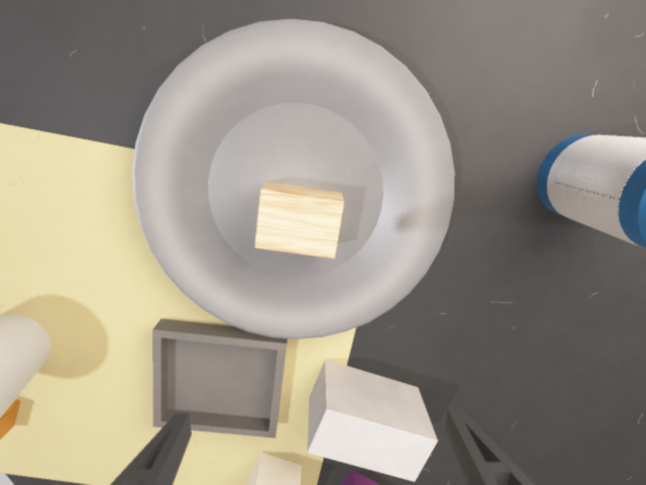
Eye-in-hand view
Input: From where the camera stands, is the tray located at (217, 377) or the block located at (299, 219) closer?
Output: block
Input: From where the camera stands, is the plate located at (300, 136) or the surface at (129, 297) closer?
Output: plate located at (300, 136)
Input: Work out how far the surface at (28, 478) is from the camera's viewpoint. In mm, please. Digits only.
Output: 404
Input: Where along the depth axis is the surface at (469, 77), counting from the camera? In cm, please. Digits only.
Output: 28.9
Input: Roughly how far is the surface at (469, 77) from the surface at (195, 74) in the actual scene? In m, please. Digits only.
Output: 0.201
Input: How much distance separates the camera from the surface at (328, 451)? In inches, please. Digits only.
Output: 12.3
